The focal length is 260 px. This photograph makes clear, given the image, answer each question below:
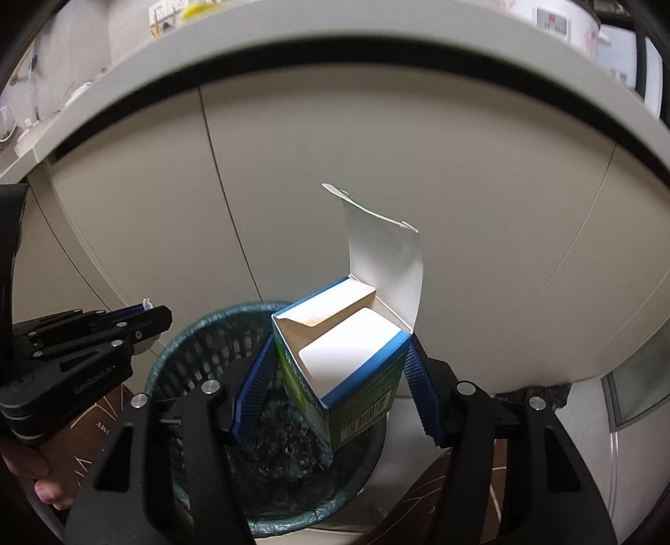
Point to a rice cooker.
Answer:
[557, 21]

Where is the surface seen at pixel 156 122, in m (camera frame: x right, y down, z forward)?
(-0.179, -0.147, 0.170)

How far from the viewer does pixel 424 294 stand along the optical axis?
295mm

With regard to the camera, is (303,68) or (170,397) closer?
(303,68)

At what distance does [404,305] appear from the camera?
3.90 inches

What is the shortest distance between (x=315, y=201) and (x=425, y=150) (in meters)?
0.105

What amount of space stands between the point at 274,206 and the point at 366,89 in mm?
137

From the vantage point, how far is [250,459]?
33.5 cm

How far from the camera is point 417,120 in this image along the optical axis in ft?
0.520

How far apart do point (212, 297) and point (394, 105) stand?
36.0 centimetres

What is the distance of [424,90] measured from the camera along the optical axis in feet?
0.460

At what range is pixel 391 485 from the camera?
0.442 metres

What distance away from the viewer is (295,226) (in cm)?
25.1

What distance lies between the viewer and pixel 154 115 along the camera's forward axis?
16.4cm

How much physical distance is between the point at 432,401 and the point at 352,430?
0.175 feet

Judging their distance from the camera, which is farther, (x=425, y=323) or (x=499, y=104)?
(x=425, y=323)

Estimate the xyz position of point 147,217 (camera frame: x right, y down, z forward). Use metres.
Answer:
(-0.255, -0.073, 0.264)

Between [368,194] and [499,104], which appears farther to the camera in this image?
[368,194]
